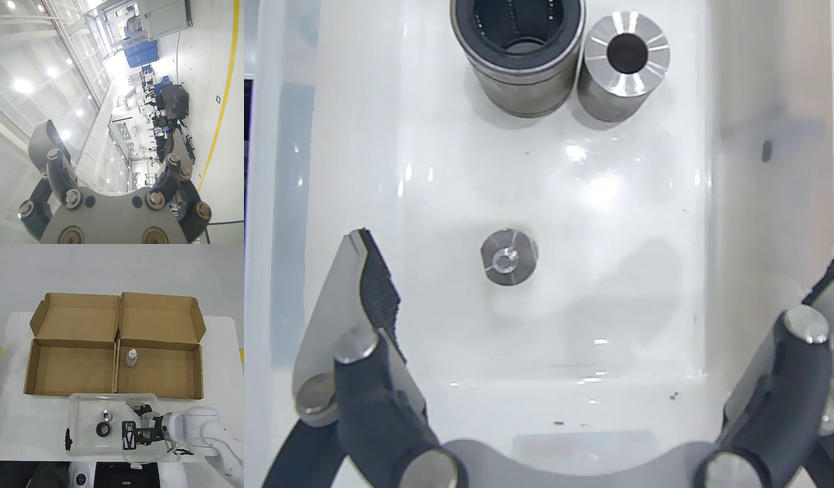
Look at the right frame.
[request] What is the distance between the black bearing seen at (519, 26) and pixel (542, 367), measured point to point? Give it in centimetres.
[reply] 17.7 cm
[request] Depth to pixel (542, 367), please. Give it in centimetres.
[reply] 23.4 cm
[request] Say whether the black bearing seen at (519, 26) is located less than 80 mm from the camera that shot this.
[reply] No
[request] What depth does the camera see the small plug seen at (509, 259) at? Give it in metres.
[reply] 0.175 m
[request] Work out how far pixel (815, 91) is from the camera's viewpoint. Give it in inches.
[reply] 5.2 in
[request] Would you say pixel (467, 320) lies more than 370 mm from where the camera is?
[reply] No
